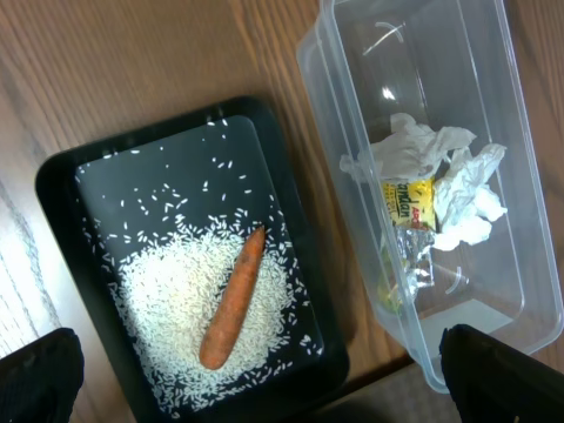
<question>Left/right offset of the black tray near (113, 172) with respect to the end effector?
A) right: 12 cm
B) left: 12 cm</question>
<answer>B</answer>
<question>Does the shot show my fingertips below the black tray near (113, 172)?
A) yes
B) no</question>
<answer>A</answer>
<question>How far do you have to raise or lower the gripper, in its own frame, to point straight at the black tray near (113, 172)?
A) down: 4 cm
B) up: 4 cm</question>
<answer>A</answer>
